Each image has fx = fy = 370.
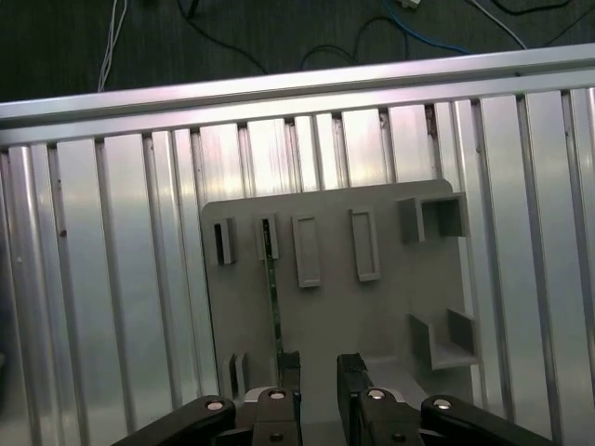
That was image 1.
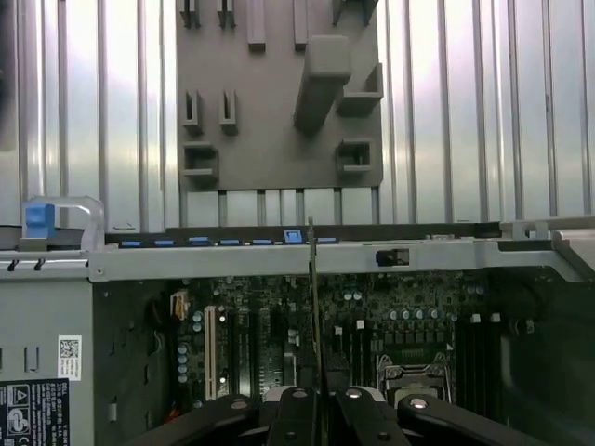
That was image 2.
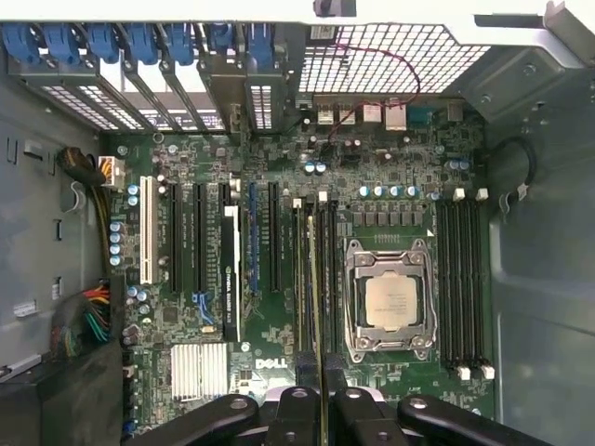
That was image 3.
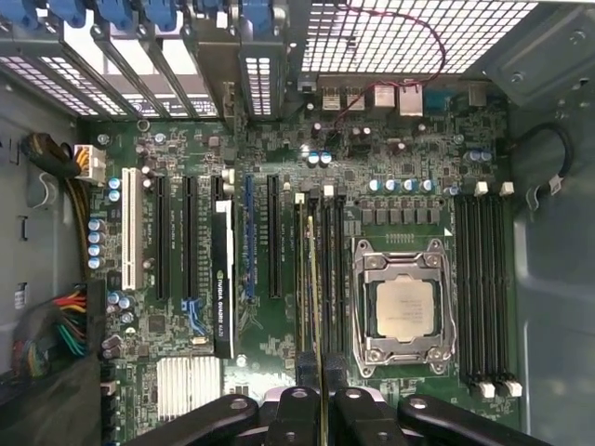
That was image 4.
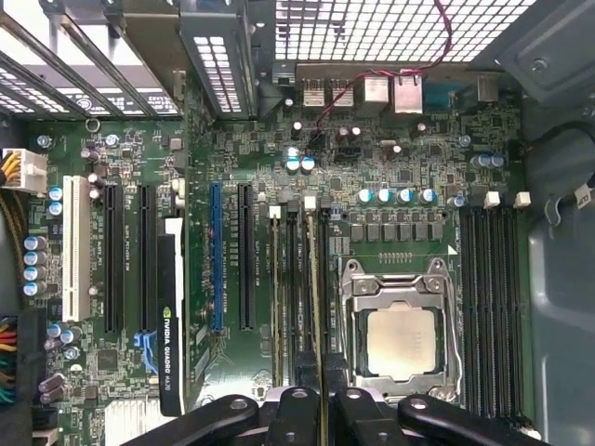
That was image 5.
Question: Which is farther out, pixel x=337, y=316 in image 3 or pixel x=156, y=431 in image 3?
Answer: Pixel x=337, y=316 in image 3

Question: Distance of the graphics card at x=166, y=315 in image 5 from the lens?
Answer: 0.161 meters

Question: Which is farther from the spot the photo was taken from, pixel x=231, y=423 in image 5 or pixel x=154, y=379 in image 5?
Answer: Pixel x=154, y=379 in image 5

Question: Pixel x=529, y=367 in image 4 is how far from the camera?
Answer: 0.273 meters

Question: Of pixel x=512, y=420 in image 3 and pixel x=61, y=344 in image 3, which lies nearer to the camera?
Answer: Pixel x=61, y=344 in image 3

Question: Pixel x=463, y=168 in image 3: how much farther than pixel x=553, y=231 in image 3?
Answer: 0.062 meters

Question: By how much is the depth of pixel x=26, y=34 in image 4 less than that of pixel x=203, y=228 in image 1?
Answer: 0.132 meters

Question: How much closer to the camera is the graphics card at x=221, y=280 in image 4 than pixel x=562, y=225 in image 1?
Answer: 0.108 meters

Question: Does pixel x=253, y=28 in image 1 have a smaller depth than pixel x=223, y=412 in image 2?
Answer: Nope

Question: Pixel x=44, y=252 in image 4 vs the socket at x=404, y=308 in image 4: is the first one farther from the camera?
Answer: Nope

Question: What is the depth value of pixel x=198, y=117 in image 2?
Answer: 0.352 meters

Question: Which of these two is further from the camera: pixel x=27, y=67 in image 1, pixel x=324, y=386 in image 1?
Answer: Pixel x=27, y=67 in image 1

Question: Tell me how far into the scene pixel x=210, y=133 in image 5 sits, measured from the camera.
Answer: 0.212 meters

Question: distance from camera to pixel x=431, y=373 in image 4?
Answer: 0.277 meters

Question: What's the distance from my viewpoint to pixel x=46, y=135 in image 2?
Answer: 0.365 meters

